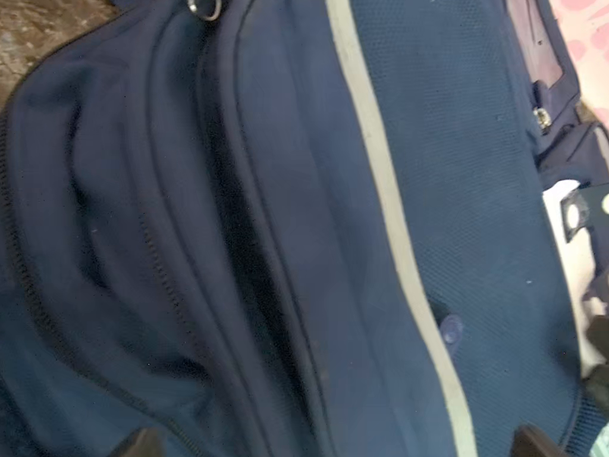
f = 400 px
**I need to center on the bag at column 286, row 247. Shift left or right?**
left

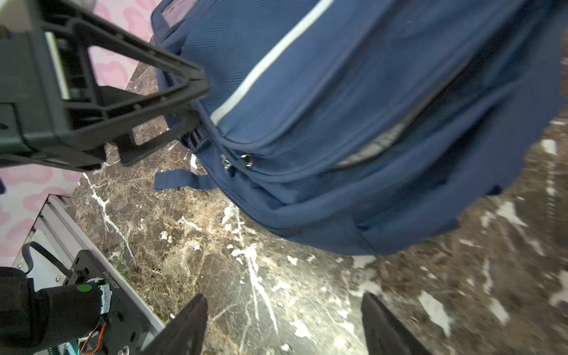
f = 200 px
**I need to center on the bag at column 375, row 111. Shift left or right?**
right

